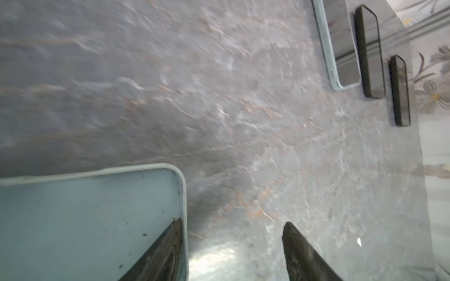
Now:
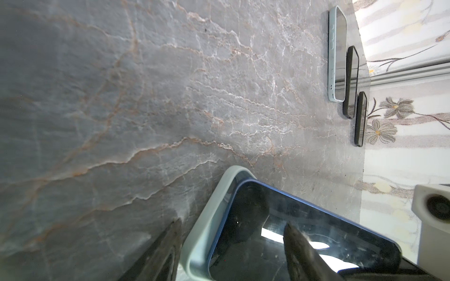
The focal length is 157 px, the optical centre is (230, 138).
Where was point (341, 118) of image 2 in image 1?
[363, 103]
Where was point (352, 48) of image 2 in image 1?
[361, 7]
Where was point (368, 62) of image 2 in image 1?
[399, 11]
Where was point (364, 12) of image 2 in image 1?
out of view
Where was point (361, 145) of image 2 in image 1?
[407, 123]
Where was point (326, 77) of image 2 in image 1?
[322, 64]
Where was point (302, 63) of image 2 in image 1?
[272, 63]
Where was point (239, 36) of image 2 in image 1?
[137, 79]
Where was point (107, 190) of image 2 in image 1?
out of view
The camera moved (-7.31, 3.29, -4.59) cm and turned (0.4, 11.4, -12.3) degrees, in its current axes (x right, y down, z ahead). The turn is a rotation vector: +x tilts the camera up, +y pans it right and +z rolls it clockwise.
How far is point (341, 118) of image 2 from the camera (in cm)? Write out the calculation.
In image 1: (363, 103)
Lens distortion: small
With the camera's turn undone = (363, 103) rotated by (-0.4, -11.4, 12.3) degrees = (320, 131)
Shift in x = 320 − 341 = -21 px
Pixels from centre = 320 − 230 = 90 px
Depth = (focal length × move right − pixels from centre × move ahead) ÷ shift = (157 × (-7.31) − 90 × (-4.59)) ÷ (-21) = (-1147.67 − (-413.1)) ÷ (-21) = -734.57 ÷ (-21) = 35.0 cm
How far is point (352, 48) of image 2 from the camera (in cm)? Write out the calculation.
In image 1: (361, 7)
Lens distortion: small, but non-square pixels can throw off triangulation
Depth ≈ 35.7 cm
